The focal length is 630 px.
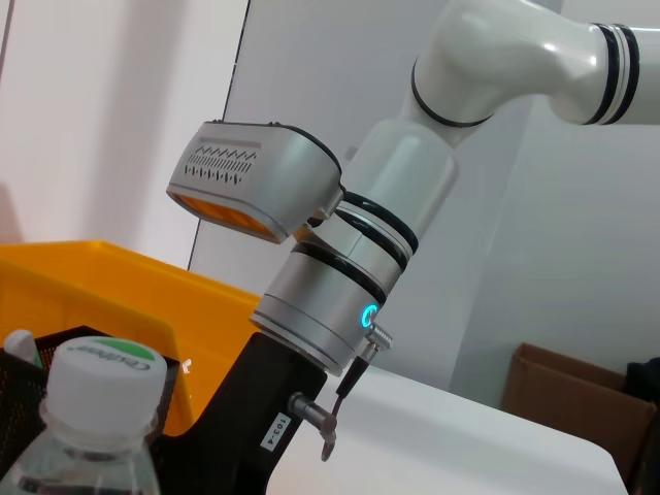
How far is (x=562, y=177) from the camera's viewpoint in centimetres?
259.4

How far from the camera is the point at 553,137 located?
2.581m

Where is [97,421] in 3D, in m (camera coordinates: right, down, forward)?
(-0.062, 0.047, 0.175)

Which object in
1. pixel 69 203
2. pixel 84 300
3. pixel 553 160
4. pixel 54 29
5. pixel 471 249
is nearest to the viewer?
pixel 84 300

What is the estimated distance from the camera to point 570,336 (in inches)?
105.56

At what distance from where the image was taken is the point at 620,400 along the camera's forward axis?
2.406m

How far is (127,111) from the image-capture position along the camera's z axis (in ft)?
2.187

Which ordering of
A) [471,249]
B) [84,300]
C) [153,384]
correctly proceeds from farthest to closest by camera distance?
[471,249] > [84,300] > [153,384]

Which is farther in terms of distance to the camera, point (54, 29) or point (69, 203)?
point (69, 203)

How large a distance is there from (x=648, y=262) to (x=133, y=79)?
2.478 meters

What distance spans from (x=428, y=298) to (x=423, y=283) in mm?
22

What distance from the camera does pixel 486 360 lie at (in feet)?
8.992

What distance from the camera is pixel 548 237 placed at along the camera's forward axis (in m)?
2.635

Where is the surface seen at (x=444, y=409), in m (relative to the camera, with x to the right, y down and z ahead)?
(0.144, 0.189, 0.747)

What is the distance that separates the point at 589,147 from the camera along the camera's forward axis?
2.564m

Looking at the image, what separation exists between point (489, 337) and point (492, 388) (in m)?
0.227

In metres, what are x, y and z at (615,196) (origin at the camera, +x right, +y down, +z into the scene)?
(1.185, -0.221, 2.576)

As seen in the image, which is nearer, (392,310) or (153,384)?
(153,384)

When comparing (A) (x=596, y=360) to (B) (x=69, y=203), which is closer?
(B) (x=69, y=203)

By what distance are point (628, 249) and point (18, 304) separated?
2600mm

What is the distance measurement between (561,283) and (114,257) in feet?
7.858

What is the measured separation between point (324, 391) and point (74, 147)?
36.3cm

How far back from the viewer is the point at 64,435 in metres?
0.178
